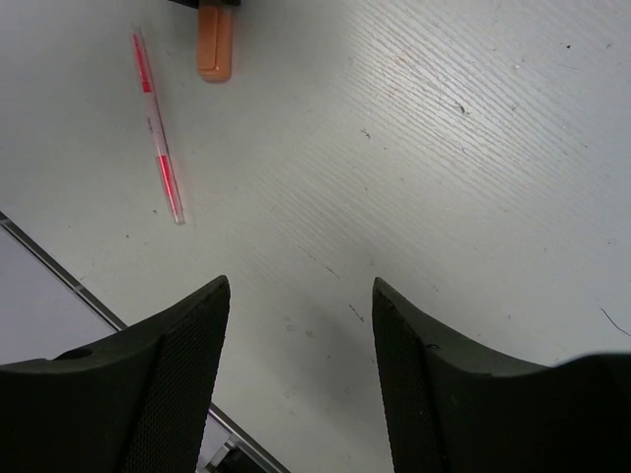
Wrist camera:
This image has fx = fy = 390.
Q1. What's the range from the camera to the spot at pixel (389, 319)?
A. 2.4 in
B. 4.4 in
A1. B. 4.4 in

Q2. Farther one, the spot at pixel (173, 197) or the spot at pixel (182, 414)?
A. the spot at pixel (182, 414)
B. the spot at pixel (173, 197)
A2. B. the spot at pixel (173, 197)

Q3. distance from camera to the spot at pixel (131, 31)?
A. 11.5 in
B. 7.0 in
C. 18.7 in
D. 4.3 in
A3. A. 11.5 in

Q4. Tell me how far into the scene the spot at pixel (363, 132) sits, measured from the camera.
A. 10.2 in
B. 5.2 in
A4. A. 10.2 in

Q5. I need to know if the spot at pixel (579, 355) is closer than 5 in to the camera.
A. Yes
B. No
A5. B. No

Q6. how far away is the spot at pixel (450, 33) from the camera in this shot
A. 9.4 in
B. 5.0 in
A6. A. 9.4 in

